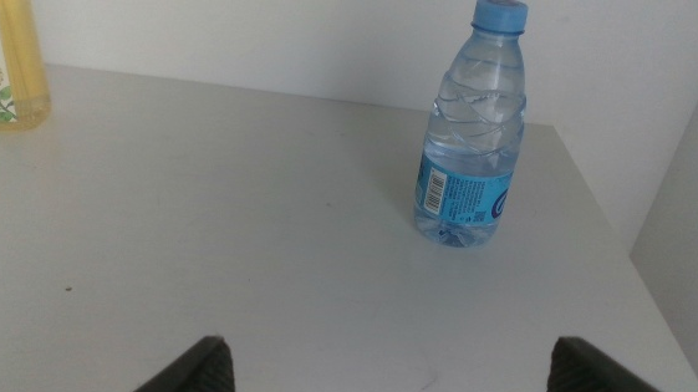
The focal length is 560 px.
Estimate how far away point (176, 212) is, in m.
0.416
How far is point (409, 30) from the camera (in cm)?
59.4
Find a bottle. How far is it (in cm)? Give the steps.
Location: (477, 120)
Opposite edges: (432, 112), (523, 132)
Apparent size = √((523 - 432)² + (132 - 112)²) = 93 px
True size ≈ 6.2 cm
Depth = focal length · true size / apparent size = 560 · 6.2 / 93 = 37.3 cm
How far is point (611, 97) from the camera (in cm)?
60.1
